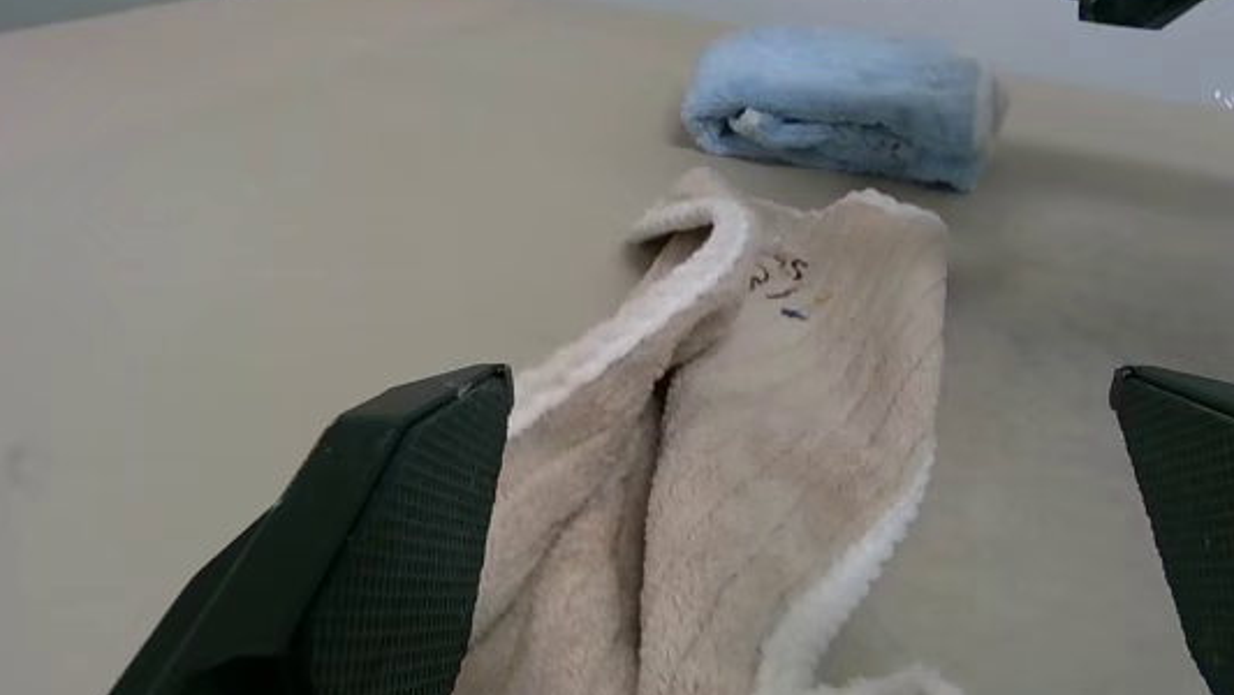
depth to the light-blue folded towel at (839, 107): 433 millimeters
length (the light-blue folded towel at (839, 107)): 152 millimeters
